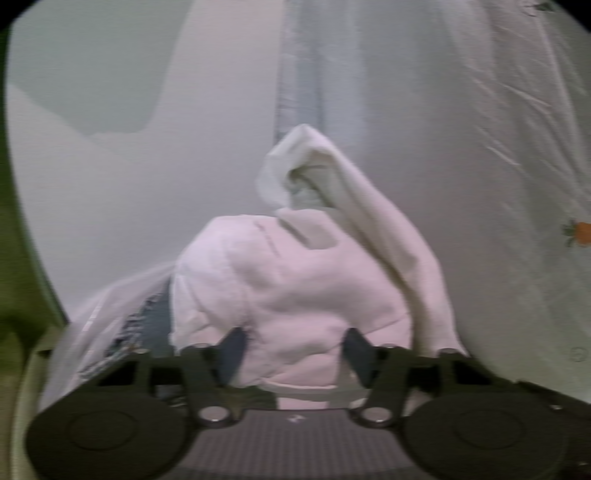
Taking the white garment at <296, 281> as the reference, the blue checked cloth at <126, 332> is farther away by 4 inches.
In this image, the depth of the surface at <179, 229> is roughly 13 inches.
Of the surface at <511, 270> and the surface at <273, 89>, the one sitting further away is the surface at <273, 89>.
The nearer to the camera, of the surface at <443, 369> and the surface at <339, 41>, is the surface at <443, 369>.
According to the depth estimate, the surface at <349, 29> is 10 inches from the camera.
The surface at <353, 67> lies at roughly 12 inches from the camera.
